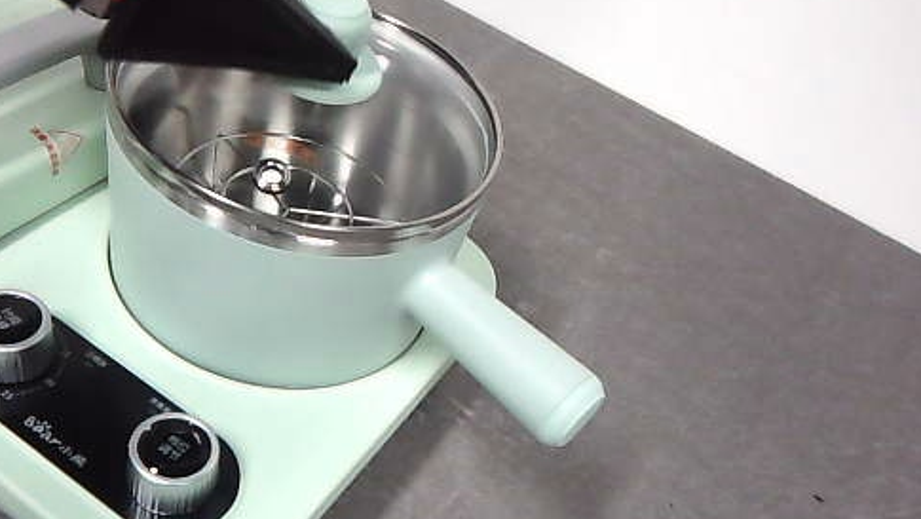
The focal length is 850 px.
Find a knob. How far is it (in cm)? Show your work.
Location: (8, 339)
Opposite edges: (1, 292), (14, 382)
Apparent span = √((14 − 1)² + (382 − 292)²) = 91 px
Real span ≈ 3.6 cm
Distance from the camera = focal length × real span / apparent span = 850 × 3.6 / 91 = 33.6 cm
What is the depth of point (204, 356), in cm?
35.6
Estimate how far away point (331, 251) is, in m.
0.303
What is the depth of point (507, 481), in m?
0.432
